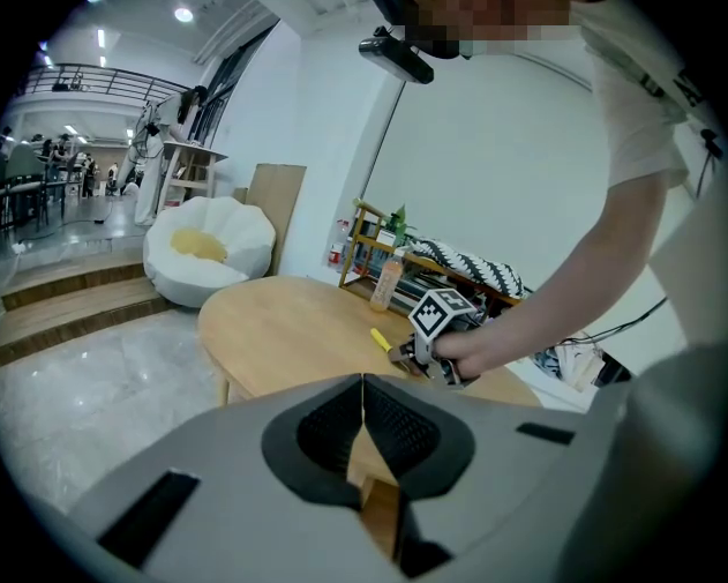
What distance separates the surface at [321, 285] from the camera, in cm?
I'd estimate 66.9 centimeters.
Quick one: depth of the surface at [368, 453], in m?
It's roughly 0.187 meters from the lens.
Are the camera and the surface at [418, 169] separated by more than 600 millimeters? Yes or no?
Yes.
